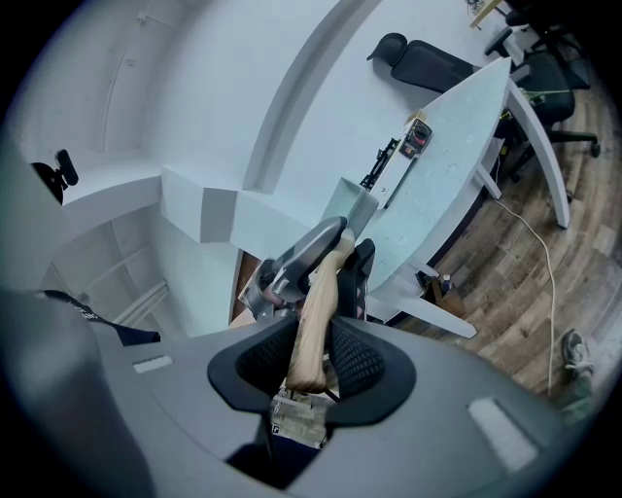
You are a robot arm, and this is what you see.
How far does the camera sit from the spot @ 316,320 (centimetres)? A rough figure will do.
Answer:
10
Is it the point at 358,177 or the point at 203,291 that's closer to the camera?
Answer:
point at 358,177
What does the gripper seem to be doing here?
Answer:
It seems to be holding a tool by its wooden handle.
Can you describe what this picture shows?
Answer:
A fisheye view from a grey gripper holding something with a wooden handle, in a white-walled room with a pale table, black office chairs and a wood-look floor.
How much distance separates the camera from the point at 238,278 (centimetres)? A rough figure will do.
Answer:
139
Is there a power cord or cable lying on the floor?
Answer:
Yes, a pale cable.
